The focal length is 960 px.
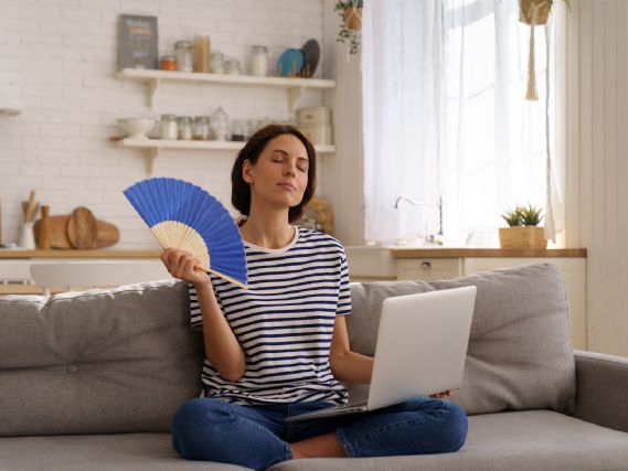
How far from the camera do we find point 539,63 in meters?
4.57

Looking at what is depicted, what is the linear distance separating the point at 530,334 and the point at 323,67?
4318mm

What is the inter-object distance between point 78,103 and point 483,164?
2.67 meters

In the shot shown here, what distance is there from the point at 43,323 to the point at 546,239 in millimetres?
2571

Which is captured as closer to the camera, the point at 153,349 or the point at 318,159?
the point at 153,349

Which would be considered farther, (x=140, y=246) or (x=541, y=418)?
(x=140, y=246)

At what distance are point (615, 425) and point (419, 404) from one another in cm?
62

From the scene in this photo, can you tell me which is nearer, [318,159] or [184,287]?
[184,287]

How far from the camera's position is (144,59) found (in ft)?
20.4

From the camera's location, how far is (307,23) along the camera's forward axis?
6.66 m

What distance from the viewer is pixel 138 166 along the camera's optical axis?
6263 millimetres

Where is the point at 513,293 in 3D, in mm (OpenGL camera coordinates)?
(563, -165, -2693)

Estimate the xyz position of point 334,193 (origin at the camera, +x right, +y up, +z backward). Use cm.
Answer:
(14, 29, -658)

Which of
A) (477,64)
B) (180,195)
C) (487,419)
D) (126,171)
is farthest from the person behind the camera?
(126,171)

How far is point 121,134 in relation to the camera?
6.20 metres

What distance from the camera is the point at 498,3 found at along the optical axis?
466cm

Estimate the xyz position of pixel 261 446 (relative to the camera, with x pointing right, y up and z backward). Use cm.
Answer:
(-12, -46, -208)

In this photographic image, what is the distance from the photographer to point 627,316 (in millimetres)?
3909

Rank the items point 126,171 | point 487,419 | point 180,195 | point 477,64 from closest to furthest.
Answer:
point 180,195 → point 487,419 → point 477,64 → point 126,171

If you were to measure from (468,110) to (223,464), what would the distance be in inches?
140

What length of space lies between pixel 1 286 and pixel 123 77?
8.22ft

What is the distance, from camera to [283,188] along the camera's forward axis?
2430mm

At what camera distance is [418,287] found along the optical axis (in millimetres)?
2700
